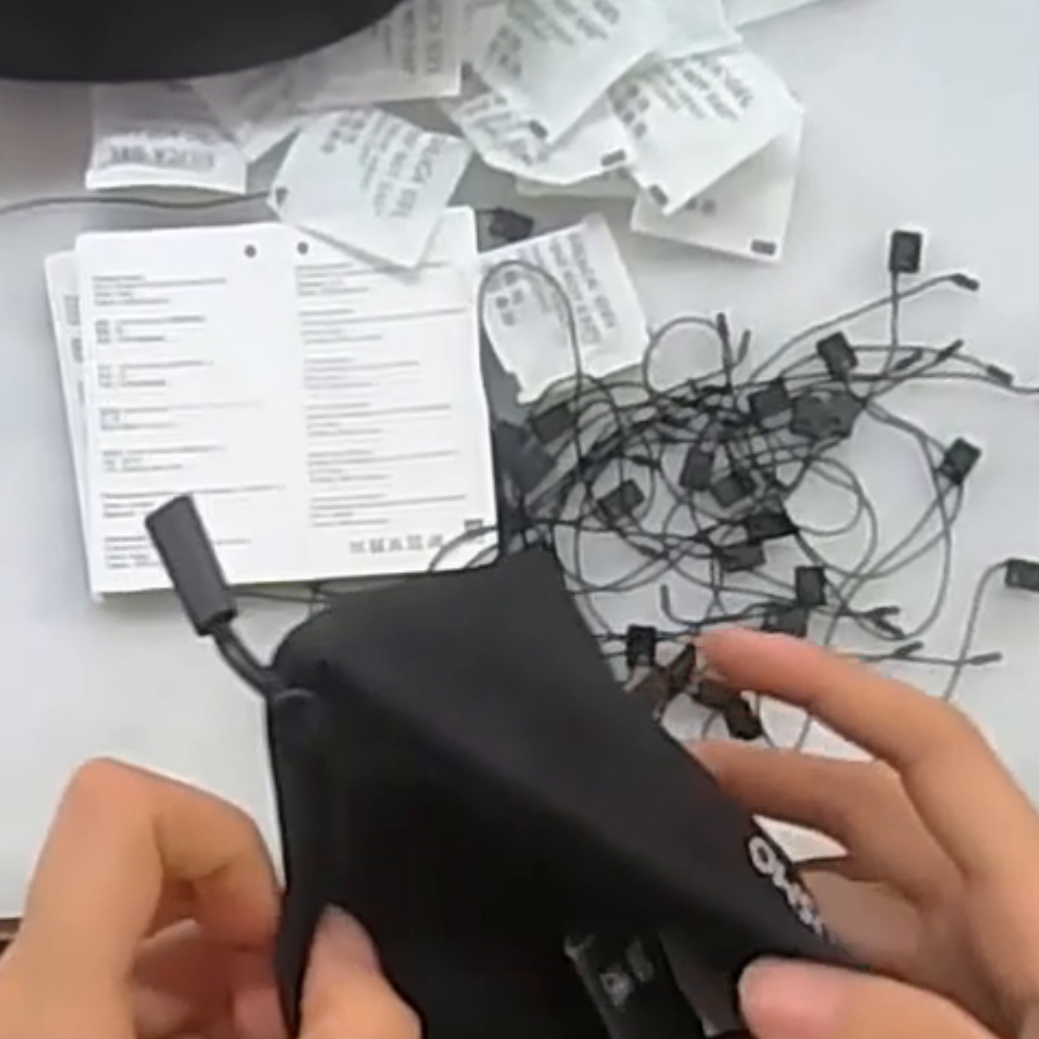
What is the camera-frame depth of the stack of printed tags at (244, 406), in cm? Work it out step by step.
Opposite edges: (64, 406), (487, 406)
True span across the line of sight ≈ 10.5 cm
Span in pixels = 487 − 64 = 423 px
Focal length ≈ 1450 px
Depth = focal length × true span ÷ span in pixels = 1450 × 10.5 ÷ 423 = 36.0 cm
